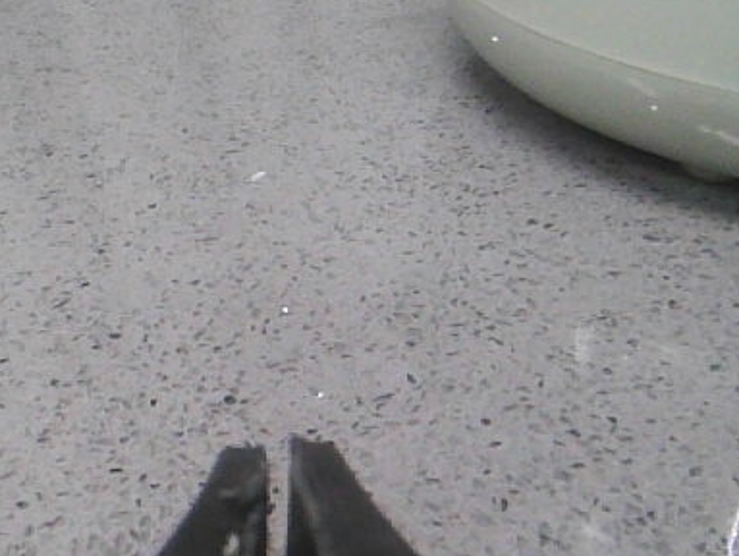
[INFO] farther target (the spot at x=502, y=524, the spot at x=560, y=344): the spot at x=560, y=344
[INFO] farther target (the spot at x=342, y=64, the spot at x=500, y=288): the spot at x=342, y=64
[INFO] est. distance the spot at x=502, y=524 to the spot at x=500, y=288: 7.4 centimetres
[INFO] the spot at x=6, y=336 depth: 21.0 centimetres
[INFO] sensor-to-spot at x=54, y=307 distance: 22.0 centimetres
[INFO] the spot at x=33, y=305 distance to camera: 22.0 centimetres
